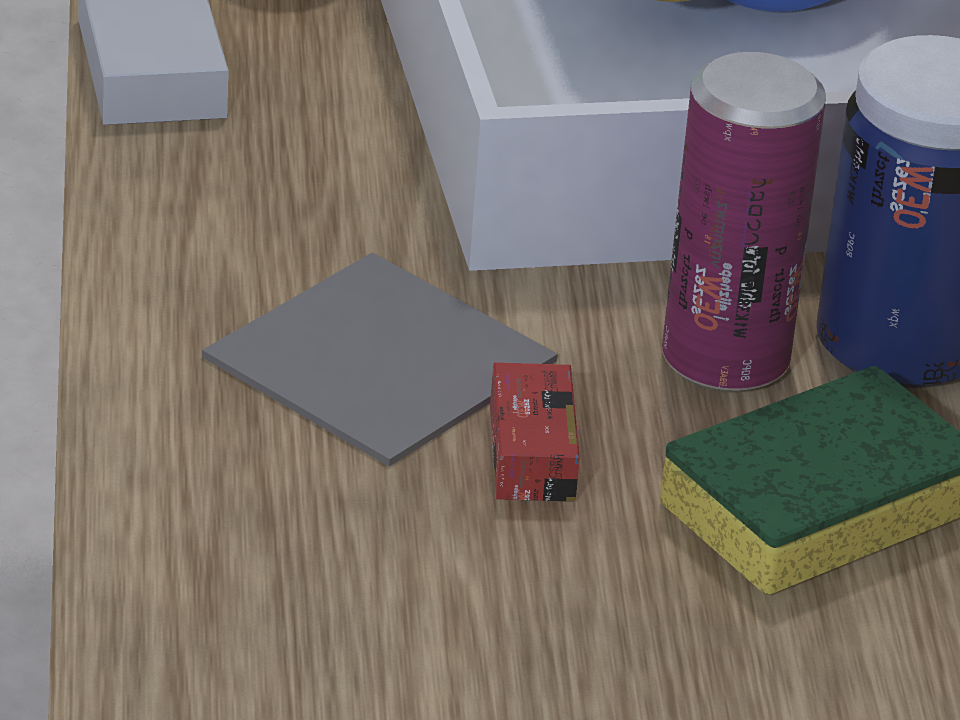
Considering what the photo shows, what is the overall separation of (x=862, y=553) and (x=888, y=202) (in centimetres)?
14.5

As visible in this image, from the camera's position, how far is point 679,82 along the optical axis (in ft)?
5.774

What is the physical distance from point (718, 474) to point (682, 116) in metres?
0.194

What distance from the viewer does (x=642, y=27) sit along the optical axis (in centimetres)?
179.8

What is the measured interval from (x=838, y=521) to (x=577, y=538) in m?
0.101

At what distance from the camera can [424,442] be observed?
1527 mm

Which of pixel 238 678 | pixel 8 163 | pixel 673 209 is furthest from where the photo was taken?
pixel 8 163

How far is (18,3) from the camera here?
309.3cm

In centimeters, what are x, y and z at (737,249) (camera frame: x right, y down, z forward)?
(10.2, -4.4, 152.5)

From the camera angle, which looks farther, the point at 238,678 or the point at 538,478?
the point at 538,478

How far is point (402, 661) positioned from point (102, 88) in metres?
0.386

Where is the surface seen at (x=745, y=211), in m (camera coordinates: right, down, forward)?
(0.104, -0.058, 1.514)

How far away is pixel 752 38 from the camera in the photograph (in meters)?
1.796

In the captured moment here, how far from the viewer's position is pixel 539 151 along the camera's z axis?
160.1 centimetres

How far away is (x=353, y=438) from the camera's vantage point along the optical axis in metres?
1.523

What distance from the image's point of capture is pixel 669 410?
155.7cm

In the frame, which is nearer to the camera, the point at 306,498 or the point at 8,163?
the point at 306,498
